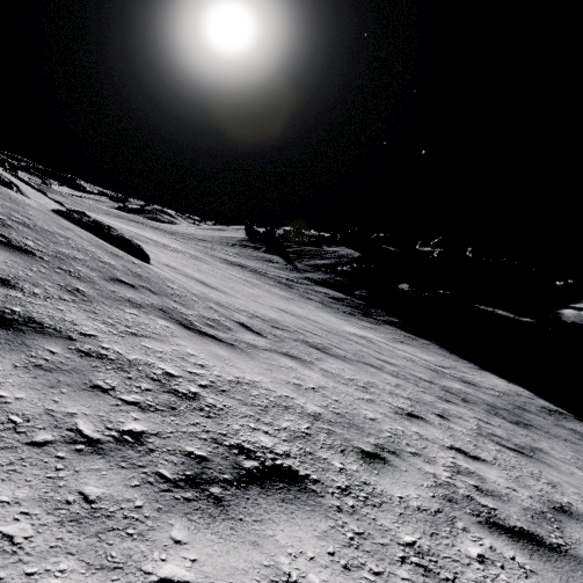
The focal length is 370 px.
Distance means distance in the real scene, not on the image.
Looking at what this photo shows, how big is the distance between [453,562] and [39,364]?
284 cm

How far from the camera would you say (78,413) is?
6.97 feet

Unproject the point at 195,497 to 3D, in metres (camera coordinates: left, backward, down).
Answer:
(0.46, -1.85, 1.01)

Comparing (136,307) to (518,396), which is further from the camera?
(518,396)

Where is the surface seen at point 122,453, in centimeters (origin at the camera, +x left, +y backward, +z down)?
(85, -195, 82)

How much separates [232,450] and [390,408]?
3745 mm

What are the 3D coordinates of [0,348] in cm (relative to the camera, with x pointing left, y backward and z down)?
(180, -244, 36)

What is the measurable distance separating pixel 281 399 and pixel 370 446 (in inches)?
38.9

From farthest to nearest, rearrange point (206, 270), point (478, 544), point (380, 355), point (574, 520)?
point (206, 270) → point (380, 355) → point (574, 520) → point (478, 544)

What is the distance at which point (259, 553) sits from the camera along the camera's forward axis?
1.68 m

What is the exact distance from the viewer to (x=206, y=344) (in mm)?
4639

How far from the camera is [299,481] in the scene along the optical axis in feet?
7.90

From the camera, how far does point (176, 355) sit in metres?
3.72

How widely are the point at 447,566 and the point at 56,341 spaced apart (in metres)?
3.03

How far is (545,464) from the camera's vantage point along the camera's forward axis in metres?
6.37

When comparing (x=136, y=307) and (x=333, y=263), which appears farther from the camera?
(x=333, y=263)

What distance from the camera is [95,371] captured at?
2678mm

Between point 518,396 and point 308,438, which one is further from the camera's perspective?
point 518,396

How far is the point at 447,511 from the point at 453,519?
0.10 metres

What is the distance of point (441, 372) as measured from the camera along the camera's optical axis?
53.4ft

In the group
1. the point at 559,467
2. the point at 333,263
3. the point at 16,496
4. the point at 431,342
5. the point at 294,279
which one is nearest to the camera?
the point at 16,496

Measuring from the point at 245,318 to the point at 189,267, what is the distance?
865cm

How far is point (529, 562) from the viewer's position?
8.49 feet
